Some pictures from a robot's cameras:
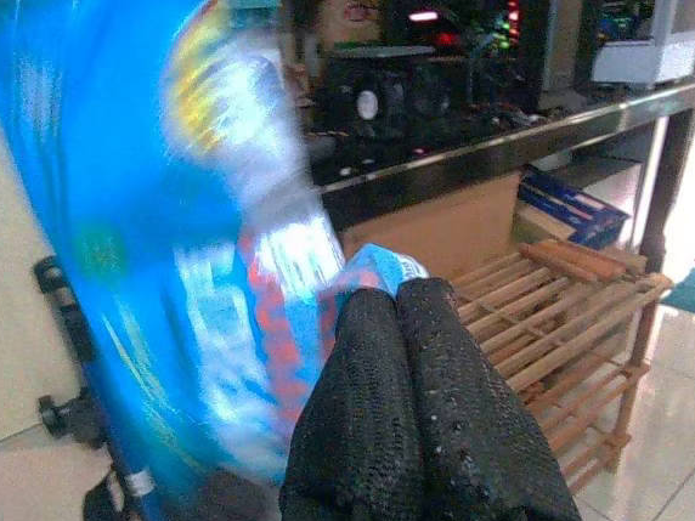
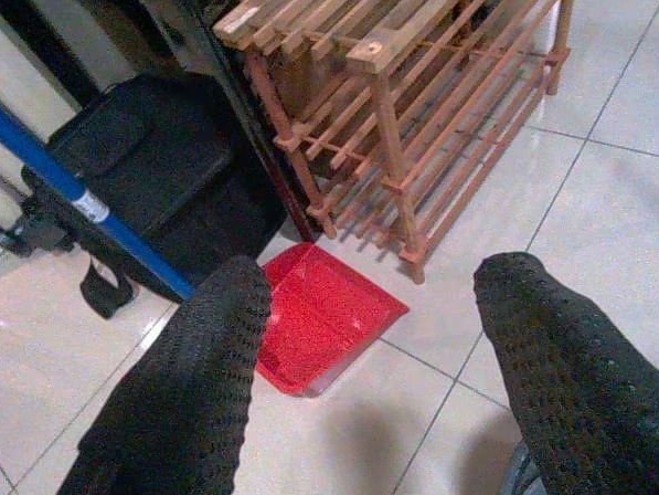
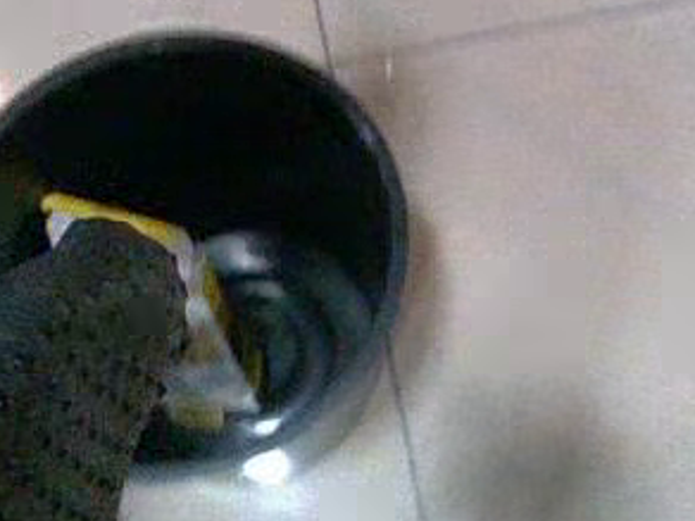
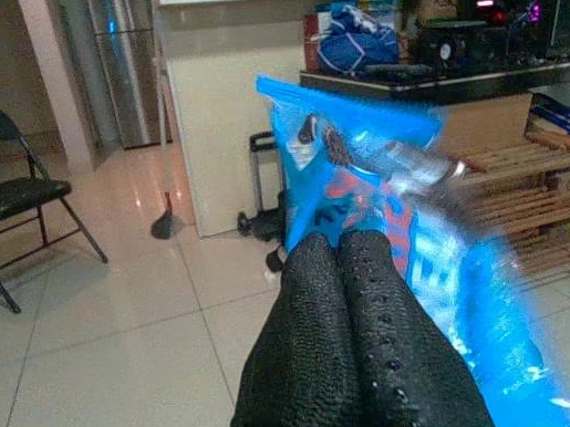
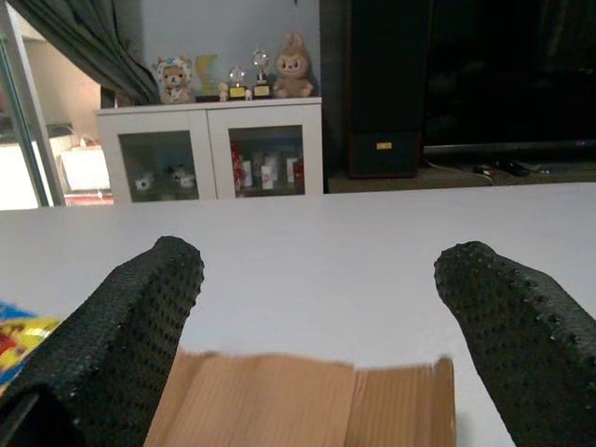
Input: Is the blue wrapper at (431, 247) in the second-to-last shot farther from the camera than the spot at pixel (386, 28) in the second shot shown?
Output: no
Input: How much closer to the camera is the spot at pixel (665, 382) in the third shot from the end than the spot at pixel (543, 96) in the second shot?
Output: 20.7 centimetres
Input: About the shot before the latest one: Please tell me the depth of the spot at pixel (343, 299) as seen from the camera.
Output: 7.1 centimetres
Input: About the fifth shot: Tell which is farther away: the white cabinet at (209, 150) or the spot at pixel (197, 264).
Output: the white cabinet at (209, 150)
